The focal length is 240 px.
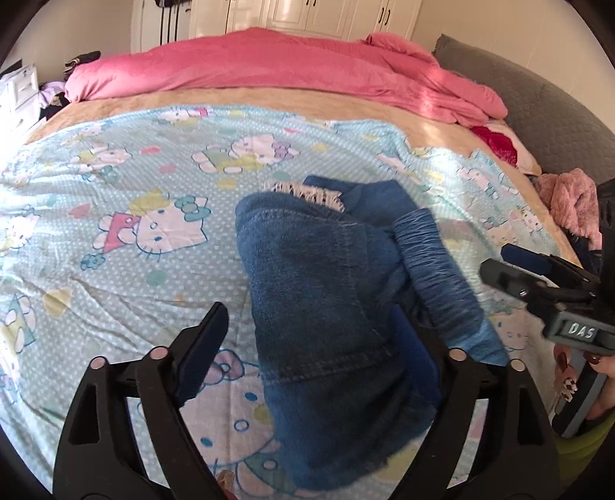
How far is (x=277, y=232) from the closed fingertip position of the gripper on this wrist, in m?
0.04

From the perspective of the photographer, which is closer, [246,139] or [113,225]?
[113,225]

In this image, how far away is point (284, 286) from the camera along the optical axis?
4.42 inches

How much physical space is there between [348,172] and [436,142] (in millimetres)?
395

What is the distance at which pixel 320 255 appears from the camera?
0.13 metres

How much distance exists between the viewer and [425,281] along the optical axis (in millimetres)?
124

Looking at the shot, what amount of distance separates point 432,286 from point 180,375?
0.424ft

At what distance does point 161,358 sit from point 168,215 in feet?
0.54

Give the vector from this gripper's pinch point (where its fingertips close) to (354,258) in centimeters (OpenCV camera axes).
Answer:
(2.7, -2.8, 0.4)

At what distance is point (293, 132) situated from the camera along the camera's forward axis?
31.9cm

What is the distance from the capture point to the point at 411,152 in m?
0.36

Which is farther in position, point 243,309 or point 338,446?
point 243,309

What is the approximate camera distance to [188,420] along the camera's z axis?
0.10 metres

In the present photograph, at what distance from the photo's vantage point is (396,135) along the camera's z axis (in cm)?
34.7

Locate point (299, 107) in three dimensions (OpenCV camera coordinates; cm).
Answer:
(-1.7, -28.0, 42.4)

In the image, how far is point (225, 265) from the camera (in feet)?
0.57

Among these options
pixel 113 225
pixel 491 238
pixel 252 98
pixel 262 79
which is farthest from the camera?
pixel 262 79

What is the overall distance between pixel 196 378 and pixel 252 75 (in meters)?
0.64

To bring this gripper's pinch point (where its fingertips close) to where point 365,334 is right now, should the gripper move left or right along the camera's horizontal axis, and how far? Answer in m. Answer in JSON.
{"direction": "right", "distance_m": 0.027}

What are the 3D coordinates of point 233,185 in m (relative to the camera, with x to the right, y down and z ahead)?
(-0.077, -0.061, 0.231)

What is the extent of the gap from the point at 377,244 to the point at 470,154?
62.5cm

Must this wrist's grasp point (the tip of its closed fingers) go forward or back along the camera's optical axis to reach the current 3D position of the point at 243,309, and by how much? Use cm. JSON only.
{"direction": "forward", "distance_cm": 2.2}

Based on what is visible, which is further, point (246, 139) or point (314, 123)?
point (314, 123)

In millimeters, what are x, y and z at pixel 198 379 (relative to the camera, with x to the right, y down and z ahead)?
(-40, 49, 70)

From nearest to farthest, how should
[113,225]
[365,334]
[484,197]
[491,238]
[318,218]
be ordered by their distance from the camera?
1. [365,334]
2. [318,218]
3. [113,225]
4. [491,238]
5. [484,197]

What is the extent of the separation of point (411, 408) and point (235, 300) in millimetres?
127

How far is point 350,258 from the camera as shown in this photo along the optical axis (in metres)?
0.13
